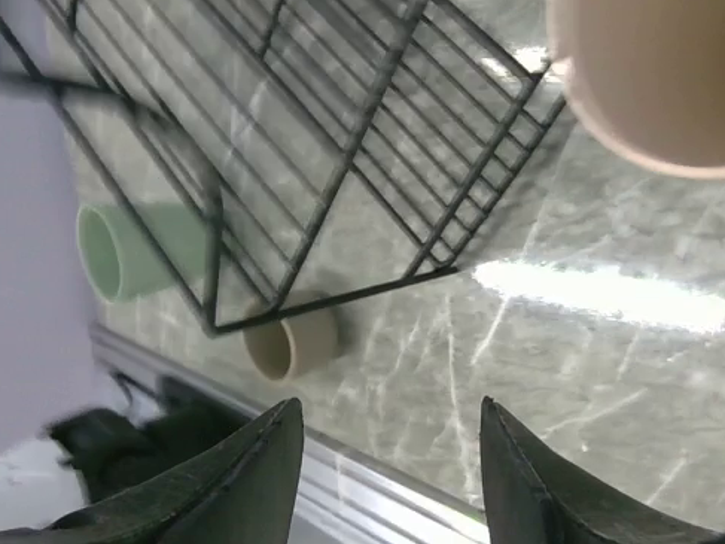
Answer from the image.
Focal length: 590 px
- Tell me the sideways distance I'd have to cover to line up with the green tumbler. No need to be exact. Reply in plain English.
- It comes to 21 centimetres left.
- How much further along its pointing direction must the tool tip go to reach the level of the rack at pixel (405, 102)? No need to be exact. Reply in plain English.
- Estimated 25 centimetres.
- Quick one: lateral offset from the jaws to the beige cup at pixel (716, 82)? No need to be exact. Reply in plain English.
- 12 centimetres right.
